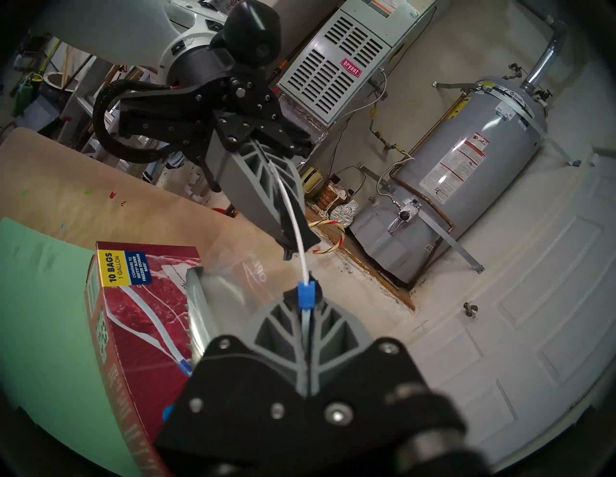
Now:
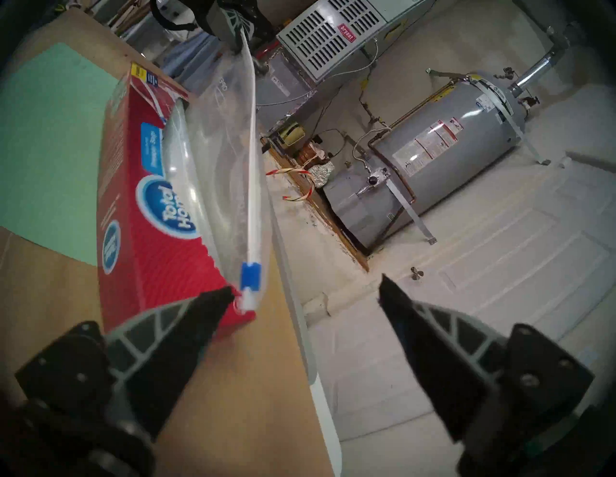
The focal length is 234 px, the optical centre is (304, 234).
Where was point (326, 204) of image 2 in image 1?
[358, 247]
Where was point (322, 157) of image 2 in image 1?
[343, 197]
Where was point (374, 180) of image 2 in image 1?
[405, 215]
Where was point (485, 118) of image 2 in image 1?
[508, 127]
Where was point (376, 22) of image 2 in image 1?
[380, 50]
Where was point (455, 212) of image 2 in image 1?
[495, 231]
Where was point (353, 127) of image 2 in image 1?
[367, 156]
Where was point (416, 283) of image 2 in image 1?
[472, 320]
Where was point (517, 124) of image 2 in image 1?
[540, 126]
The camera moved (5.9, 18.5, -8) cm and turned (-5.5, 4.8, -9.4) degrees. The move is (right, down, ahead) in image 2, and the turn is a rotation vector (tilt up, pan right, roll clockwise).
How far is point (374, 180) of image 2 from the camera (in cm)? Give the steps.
Same point in image 1: (405, 215)
Lens distortion: small
Corrected for the turn = (405, 215) rotated by (5.5, -4.8, 9.4) degrees = (387, 208)
Disparity in y = 208 - 180 = 28 px
Pixels from centre = 208 - 234 = -26 px
Depth = (focal length * move down - pixels from centre * move ahead) / disparity = (234 * 18.5 - (-26) * (-8)) / 28 = (4329 - 208) / 28 = 4121 / 28 = 147.2 cm
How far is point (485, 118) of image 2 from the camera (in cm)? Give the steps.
Same point in image 1: (508, 127)
Lens distortion: too large to triangulate
Depth by eye ~ 127.8 cm
